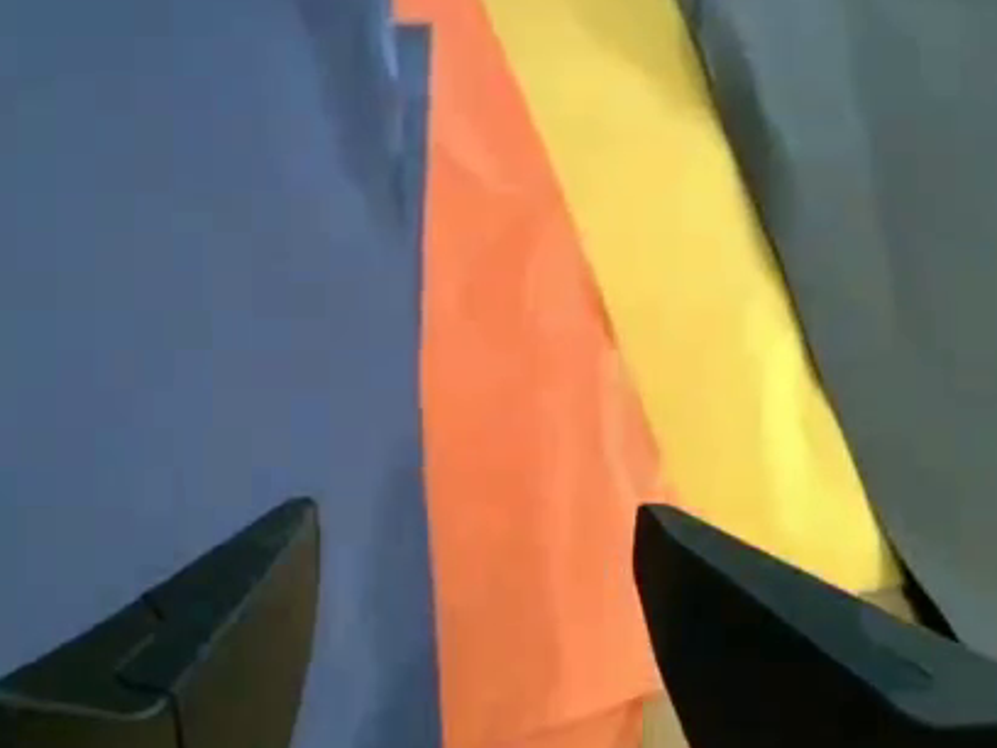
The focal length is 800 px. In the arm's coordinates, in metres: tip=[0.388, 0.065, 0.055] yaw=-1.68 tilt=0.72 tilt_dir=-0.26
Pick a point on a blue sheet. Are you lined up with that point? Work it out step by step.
Blue sheet: pixel (25, 226)
Going straight down, the gripper lands at: (424, 589)
Gap right in the picture ≈ -0.091 m
Gap up in the picture ≈ 0.080 m
Picture right, in the arm's axes = (cos(yaw), sin(yaw)) = (cos(-1.68), sin(-1.68)) = (-0.109, -0.994)
Picture up, in the arm's axes = (-sin(yaw), cos(yaw)) = (0.994, -0.109)
Move = gap right × picture right + gap up × picture up = -0.091 × (-0.109, -0.994) + 0.080 × (0.994, -0.109) = (0.089, 0.082) m
New position = tip + move = (0.388, 0.065) + (0.089, 0.082) = (0.477, 0.147) m
Distance to move = √(0.089² + 0.082²) = 0.121 m
Lined up (within 0.02 m)? 0.121 ≥ 0.02, so no
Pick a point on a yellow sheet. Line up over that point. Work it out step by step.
Yellow sheet: pixel (585, 11)
Going straight down, the gripper lands at: (424, 589)
Gap right in the picture ≈ 0.048 m
Gap up in the picture ≈ 0.165 m
Picture right, in the arm's axes = (cos(yaw), sin(yaw)) = (cos(-1.68), sin(-1.68)) = (-0.109, -0.994)
Picture up, in the arm's axes = (-sin(yaw), cos(yaw)) = (0.994, -0.109)
Move = gap right × picture right + gap up × picture up = 0.048 × (-0.109, -0.994) + 0.165 × (0.994, -0.109) = (0.159, -0.066) m
New position = tip + move = (0.388, 0.065) + (0.159, -0.066) = (0.547, -0.001) m
Distance to move = √(0.159² + (-0.066)²) = 0.172 m
Lined up already (within 0.02 m)? 0.172 ≥ 0.02, so no
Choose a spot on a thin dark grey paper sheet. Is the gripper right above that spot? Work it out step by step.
Thin dark grey paper sheet: pixel (954, 94)
Going straight down, the gripper lands at: (424, 589)
Gap right in the picture ≈ 0.166 m
Gap up in the picture ≈ 0.152 m
Picture right, in the arm's axes = (cos(yaw), sin(yaw)) = (cos(-1.68), sin(-1.68)) = (-0.109, -0.994)
Picture up, in the arm's axes = (-sin(yaw), cos(yaw)) = (0.994, -0.109)
Move = gap right × picture right + gap up × picture up = 0.166 × (-0.109, -0.994) + 0.152 × (0.994, -0.109) = (0.133, -0.182) m
New position = tip + move = (0.388, 0.065) + (0.133, -0.182) = (0.521, -0.117) m
Distance to move = √(0.133² + (-0.182)²) = 0.225 m
Lined up (within 0.02 m)? 0.225 ≥ 0.02, so no
